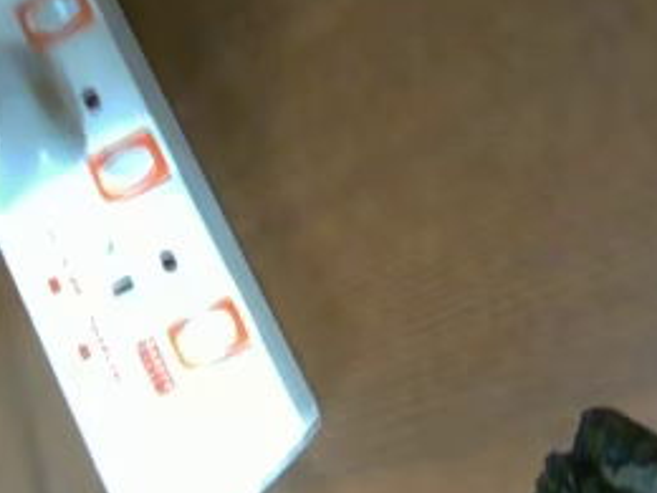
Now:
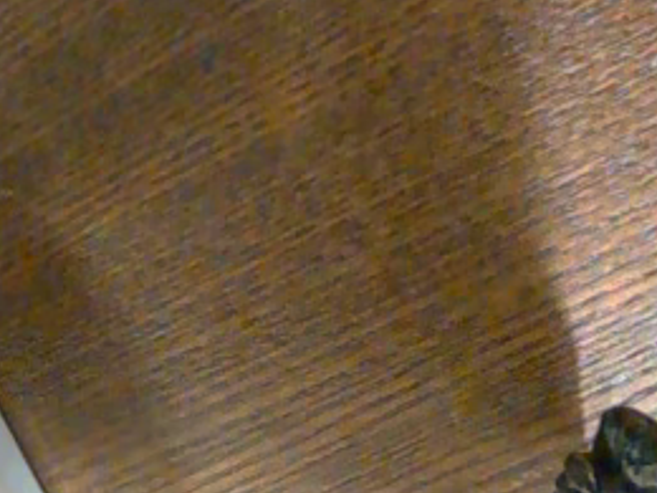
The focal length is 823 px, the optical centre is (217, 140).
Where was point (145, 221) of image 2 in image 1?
[262, 76]
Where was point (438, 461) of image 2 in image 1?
[389, 177]
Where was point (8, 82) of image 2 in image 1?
[204, 19]
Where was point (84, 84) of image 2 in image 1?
[237, 18]
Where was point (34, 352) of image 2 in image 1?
[210, 140]
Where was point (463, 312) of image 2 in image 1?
[398, 107]
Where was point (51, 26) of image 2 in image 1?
out of view
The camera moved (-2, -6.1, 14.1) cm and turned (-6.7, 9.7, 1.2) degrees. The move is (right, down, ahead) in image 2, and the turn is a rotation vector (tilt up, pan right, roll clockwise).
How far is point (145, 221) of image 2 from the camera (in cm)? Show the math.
In image 1: (262, 76)
Lens distortion: small
Corrected for the turn = (262, 76) rotated by (6.7, -9.7, -1.2) degrees = (119, -22)
Disparity in y = -22 - 221 = -243 px
Pixels from centre = -22 - 140 = -162 px
Depth = (focal length × move down - pixels from centre × move ahead) / disparity = (823 × (-6.1) - (-162) × 14.1) / (-243) = (-5020.3 - (-2284.2)) / (-243) = -2736.1 / (-243) = 11.3 cm
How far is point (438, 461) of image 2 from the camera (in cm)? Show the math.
In image 1: (389, 177)
Lens distortion: small
Corrected for the turn = (389, 177) rotated by (6.7, -9.7, -1.2) degrees = (247, 79)
Disparity in y = 79 - 461 = -382 px
Pixels from centre = 79 - 140 = -61 px
Depth = (focal length × move down - pixels from centre × move ahead) / disparity = (823 × (-6.1) - (-61) × 14.1) / (-382) = (-5020.3 - (-860.1)) / (-382) = -4160.2 / (-382) = 10.9 cm
